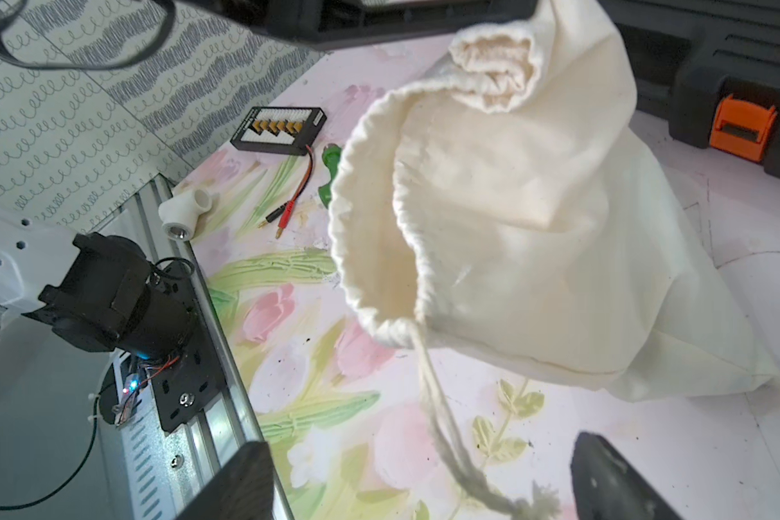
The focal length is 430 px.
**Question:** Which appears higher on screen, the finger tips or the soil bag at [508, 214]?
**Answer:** the soil bag at [508, 214]

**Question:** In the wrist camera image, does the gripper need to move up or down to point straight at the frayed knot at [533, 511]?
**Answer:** down

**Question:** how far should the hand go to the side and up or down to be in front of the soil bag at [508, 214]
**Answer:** 30 millimetres to the right / 21 millimetres up

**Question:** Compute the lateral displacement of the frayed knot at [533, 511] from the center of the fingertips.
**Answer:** 73 millimetres to the right

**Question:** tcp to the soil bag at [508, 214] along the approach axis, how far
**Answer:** ~73 millimetres

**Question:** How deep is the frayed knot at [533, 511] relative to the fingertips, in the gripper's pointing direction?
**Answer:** ~109 millimetres

